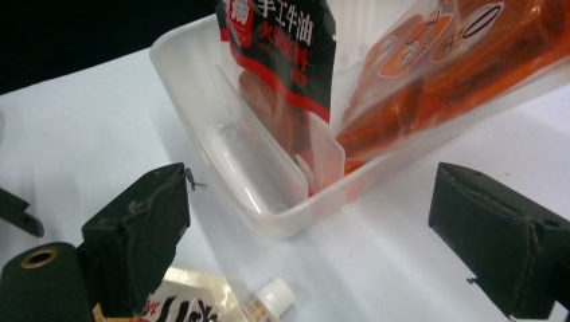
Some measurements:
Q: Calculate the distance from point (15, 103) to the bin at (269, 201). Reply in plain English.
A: A string stretched from point (15, 103) to the bin at (269, 201) would measure 0.324 meters.
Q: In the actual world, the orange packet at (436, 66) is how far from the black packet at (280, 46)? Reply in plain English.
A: A straight line from the orange packet at (436, 66) to the black packet at (280, 46) would be 0.083 meters long.
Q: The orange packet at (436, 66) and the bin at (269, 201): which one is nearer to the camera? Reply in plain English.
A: Of the orange packet at (436, 66) and the bin at (269, 201), the camera is closer to the orange packet.
